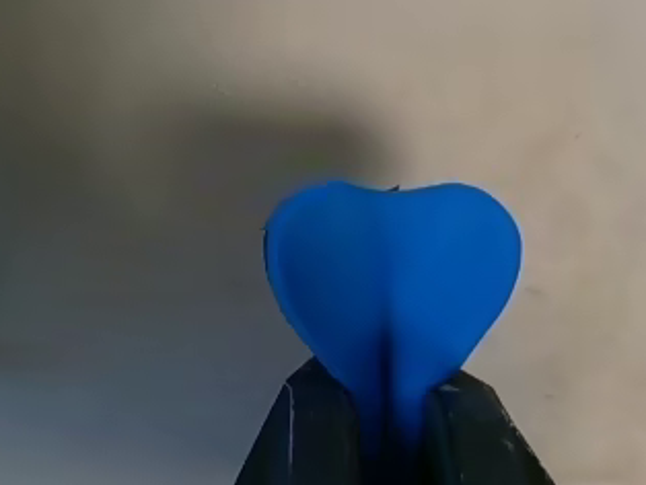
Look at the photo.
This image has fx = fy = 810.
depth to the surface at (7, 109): 15.9 cm
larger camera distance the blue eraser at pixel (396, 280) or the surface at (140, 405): The surface at (140, 405)
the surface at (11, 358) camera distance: 15.8 cm
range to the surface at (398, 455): 11.1 cm
